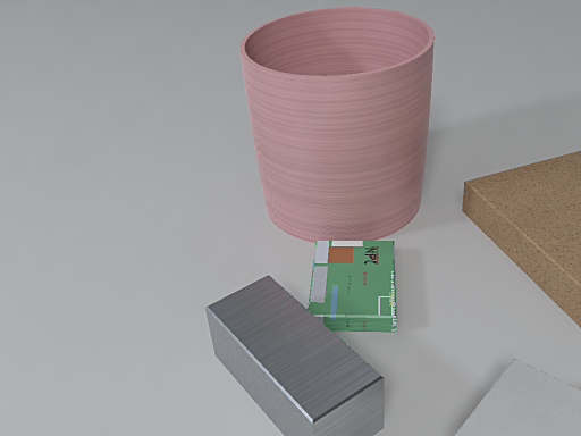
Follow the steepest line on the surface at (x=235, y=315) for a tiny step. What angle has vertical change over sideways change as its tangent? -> 0 deg
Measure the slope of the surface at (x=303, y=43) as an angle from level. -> 89 deg
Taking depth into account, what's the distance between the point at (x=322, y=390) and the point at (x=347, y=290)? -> 8 centimeters
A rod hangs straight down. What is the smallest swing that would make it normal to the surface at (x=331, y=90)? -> 90 deg
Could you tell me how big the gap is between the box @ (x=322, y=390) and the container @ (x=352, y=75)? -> 6 centimeters
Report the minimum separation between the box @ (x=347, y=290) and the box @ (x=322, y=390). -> 1 centimeter
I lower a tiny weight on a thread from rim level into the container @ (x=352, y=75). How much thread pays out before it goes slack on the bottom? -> 9 centimeters
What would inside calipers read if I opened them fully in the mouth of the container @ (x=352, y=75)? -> 9 centimeters
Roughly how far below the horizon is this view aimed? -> 35 deg
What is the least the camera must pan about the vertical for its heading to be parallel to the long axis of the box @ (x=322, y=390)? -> 32 deg
